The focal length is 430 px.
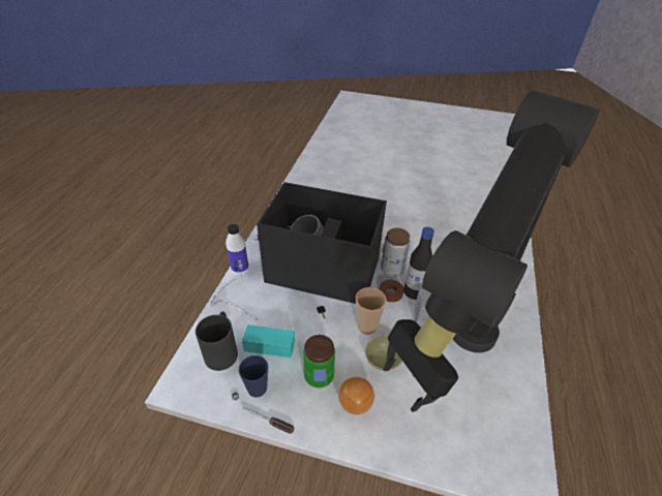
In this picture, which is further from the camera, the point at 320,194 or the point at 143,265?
the point at 143,265

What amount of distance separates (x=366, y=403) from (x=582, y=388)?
1420mm

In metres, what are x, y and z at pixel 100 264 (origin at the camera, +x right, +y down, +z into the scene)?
(-1.262, 0.088, 2.343)

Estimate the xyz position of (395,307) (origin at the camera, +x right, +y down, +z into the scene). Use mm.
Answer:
(179, 165, 1182)

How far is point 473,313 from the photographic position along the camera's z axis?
0.541m

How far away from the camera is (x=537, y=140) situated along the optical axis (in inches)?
24.51

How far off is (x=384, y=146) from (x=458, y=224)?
557 mm

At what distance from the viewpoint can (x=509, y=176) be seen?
0.604 metres

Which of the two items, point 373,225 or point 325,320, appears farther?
point 373,225

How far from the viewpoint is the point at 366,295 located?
1.095 meters

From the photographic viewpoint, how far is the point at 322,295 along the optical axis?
1203mm

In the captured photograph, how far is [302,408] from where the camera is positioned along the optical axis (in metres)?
0.962

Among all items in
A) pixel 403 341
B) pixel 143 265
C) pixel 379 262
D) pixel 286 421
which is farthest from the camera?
pixel 143 265

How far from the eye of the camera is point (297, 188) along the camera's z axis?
1.226 m

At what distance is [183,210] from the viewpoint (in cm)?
270.4

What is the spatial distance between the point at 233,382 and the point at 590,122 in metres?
0.874

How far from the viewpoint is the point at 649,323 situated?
2127mm

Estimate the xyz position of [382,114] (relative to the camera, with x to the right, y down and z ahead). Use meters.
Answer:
(0.245, -0.642, 2.049)

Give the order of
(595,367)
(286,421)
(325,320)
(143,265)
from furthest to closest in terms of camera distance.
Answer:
1. (143,265)
2. (595,367)
3. (325,320)
4. (286,421)

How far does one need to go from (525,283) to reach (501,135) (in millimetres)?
916

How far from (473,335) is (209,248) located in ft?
5.740

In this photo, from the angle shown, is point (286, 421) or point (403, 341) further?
point (286, 421)

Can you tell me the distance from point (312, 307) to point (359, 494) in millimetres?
820
